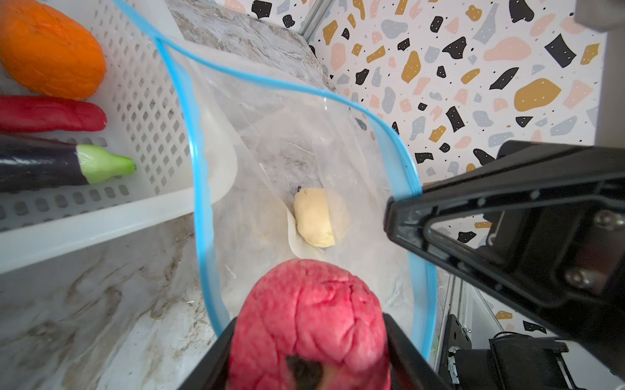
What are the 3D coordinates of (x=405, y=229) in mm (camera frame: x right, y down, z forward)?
(40, 10, 90)

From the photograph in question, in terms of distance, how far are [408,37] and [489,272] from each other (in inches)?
24.44

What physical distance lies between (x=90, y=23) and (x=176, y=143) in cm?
14.7

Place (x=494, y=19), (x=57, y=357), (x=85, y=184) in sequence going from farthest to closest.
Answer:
(x=494, y=19) > (x=85, y=184) > (x=57, y=357)

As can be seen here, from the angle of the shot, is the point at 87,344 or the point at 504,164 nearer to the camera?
the point at 504,164

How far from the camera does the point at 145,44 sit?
172 millimetres

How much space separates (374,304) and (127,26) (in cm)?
26.1

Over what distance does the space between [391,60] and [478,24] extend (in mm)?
177

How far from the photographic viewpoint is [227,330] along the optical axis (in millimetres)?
74

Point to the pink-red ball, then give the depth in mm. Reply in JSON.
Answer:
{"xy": [310, 310], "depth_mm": 69}

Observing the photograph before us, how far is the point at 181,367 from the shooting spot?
171 millimetres

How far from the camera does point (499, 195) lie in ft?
0.268

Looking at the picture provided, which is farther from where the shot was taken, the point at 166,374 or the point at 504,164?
the point at 166,374

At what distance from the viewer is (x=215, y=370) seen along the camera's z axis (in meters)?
0.060

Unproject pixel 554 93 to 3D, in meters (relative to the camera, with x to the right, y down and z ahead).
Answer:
(0.488, -0.208, 0.434)

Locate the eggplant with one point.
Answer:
(40,162)

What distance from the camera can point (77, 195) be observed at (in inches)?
6.94

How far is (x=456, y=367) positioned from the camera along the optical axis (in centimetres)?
36.3

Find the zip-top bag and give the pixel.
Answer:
(271, 134)

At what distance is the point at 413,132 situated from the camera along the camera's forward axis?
1.928 ft
